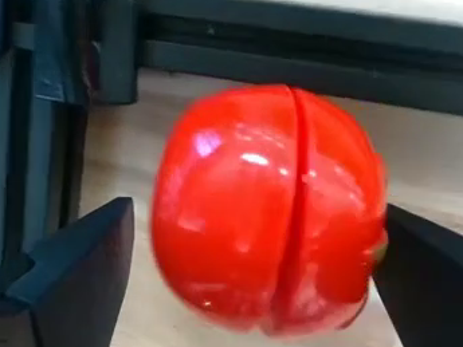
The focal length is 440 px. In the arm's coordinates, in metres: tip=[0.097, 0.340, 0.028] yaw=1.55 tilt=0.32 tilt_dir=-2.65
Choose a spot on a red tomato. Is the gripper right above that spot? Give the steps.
Red tomato: pixel (266, 211)
Where the gripper would land: (249, 216)
Offset right in the image ≈ 0.005 m
Offset up in the image ≈ 0.008 m
Image right, in the arm's axes = (cos(yaw), sin(yaw)) = (cos(1.55), sin(1.55)) = (0.021, 1.000)
Image up, in the arm's axes = (-sin(yaw), cos(yaw)) = (-1.000, 0.021)
Move = offset right · image right + offset up · image up = 0.005 · (0.021, 1.000) + 0.008 · (-1.000, 0.021) = (-0.008, 0.005) m
Target = tip + move = (0.097, 0.340) + (-0.008, 0.005) = (0.089, 0.345) m
Distance to move = √((-0.008)² + 0.005²) = 0.009 m
Lined up (within 0.02 m)? 0.009 < 0.02, so yes
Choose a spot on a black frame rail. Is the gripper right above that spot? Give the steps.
Black frame rail: pixel (340, 44)
Where the gripper would land: (249, 216)
Offset right in the image ≈ 0.022 m
Offset up in the image ≈ 0.042 m
Image right, in the arm's axes = (cos(yaw), sin(yaw)) = (cos(1.55), sin(1.55)) = (0.021, 1.000)
Image up, in the arm's axes = (-sin(yaw), cos(yaw)) = (-1.000, 0.021)
Move = offset right · image right + offset up · image up = 0.022 · (0.021, 1.000) + 0.042 · (-1.000, 0.021) = (-0.042, 0.023) m
Target = tip + move = (0.097, 0.340) + (-0.042, 0.023) = (0.055, 0.363) m
Distance to move = √((-0.042)² + 0.023²) = 0.048 m
Lined up (within 0.02 m)? 0.048 ≥ 0.02, so no
